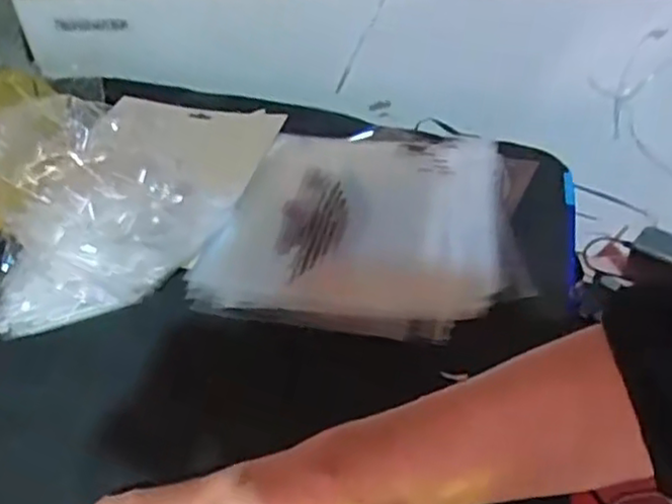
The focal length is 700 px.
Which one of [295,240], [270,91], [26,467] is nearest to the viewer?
[26,467]

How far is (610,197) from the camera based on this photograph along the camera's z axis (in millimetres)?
903

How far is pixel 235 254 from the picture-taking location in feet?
1.926

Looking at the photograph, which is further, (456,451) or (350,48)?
(350,48)

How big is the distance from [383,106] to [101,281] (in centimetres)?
46.2

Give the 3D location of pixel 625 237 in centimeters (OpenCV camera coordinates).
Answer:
(38.7, -2.0, 93.2)

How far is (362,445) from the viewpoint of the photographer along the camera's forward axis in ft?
1.068

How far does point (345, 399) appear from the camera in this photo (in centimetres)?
49.6

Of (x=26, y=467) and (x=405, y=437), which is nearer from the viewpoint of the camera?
(x=405, y=437)

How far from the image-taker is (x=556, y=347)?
14.23 inches

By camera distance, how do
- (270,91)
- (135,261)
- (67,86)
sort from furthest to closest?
(270,91), (67,86), (135,261)

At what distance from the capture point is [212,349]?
0.506m

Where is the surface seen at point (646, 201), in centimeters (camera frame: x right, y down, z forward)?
(39.8, -6.4, 89.7)

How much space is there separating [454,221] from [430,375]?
0.149 metres

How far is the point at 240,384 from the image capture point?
50.3 centimetres

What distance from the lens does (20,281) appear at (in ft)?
1.777

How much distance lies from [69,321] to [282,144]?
268 millimetres

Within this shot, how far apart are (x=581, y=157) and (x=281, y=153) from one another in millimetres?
408

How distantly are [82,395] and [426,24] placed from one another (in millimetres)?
540

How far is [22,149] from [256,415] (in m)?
0.242

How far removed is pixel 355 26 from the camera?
799 mm

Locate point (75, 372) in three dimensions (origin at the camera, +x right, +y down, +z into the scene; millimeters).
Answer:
(-187, 87, 503)

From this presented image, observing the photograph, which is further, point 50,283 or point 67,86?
point 67,86
